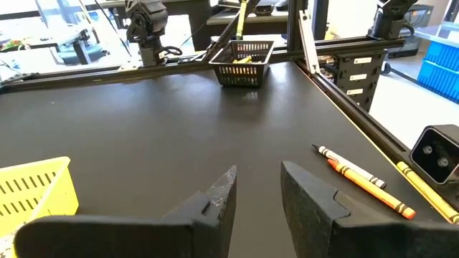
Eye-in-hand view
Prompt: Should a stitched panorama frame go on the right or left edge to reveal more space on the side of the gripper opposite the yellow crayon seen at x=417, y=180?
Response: left

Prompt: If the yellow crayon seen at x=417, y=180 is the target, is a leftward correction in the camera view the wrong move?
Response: yes

